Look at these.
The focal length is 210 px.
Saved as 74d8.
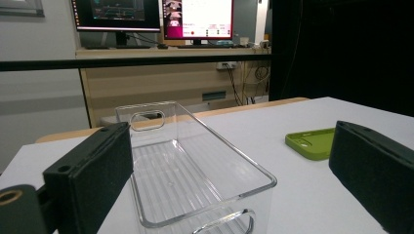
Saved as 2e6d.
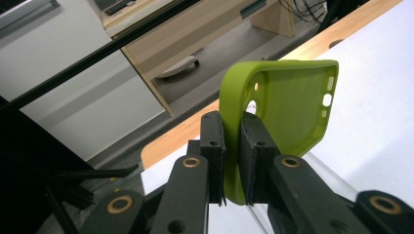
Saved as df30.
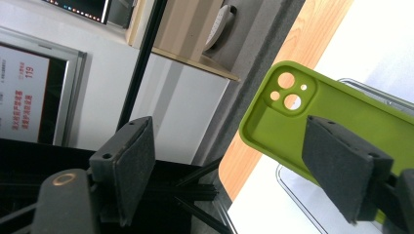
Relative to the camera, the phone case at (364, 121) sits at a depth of 15 centimeters.
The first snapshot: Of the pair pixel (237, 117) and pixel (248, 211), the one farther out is pixel (237, 117).
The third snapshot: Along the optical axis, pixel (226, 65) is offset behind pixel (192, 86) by 30 centimeters.
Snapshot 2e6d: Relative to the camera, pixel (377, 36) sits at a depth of 45 centimeters.
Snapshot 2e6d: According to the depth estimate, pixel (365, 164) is 29 centimeters from the camera.
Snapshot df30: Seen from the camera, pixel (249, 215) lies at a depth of 31 centimeters.
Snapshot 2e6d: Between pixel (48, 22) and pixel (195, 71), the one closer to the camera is pixel (48, 22).
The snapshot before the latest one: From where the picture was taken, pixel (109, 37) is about 118 centimeters away.
